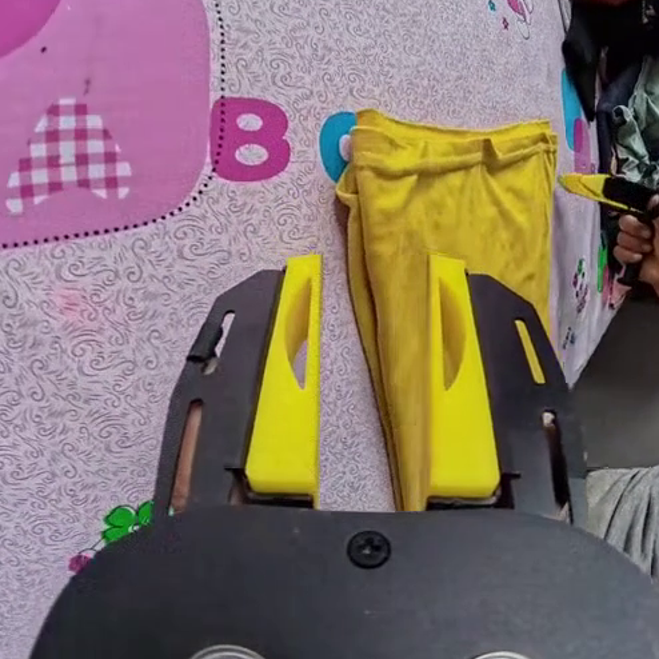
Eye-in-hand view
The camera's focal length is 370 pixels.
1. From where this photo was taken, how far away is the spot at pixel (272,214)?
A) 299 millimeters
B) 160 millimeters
B) 160 millimeters
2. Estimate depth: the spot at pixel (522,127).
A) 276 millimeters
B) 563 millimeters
A) 276 millimeters
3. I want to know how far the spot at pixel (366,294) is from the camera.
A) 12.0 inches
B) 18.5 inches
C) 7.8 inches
C) 7.8 inches
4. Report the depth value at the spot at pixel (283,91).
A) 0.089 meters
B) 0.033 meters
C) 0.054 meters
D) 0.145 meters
D) 0.145 meters
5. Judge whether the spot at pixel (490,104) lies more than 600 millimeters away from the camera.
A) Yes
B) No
B) No
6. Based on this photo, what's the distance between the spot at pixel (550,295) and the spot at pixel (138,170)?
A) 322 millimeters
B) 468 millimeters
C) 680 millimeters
B) 468 millimeters
